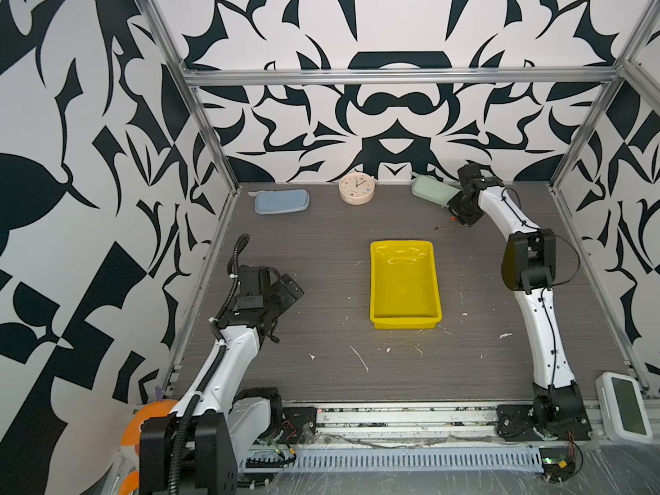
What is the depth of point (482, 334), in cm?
88.7
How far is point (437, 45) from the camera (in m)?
0.906
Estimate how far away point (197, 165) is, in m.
1.068
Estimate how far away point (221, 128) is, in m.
1.097
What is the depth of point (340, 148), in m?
1.172
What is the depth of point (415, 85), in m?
0.994
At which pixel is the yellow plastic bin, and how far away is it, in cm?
(405, 294), 95.9 cm
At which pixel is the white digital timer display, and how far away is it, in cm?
(623, 411), 73.0 cm
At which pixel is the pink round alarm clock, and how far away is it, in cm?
(356, 188), 118.4 cm
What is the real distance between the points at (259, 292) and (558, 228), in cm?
97.2
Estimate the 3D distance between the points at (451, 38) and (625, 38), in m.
0.462
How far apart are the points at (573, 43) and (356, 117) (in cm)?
62.5
